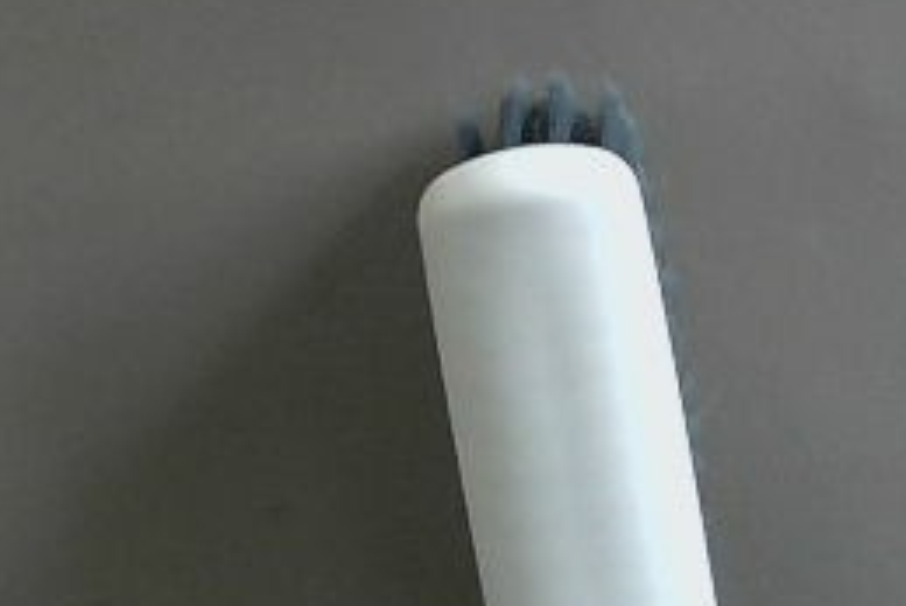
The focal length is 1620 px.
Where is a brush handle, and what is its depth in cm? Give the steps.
Pixel: (575, 457)
Opposite edges: (480, 565), (700, 525)
Apparent size = √((700 − 480)² + (565 − 525)²) = 224 px
Actual size ≈ 3.9 cm
Distance from the camera = focal length × actual size ÷ apparent size = 1620 × 3.9 ÷ 224 = 28.2 cm
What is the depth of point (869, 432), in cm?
32.9
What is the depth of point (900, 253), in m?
0.325
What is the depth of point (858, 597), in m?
0.333
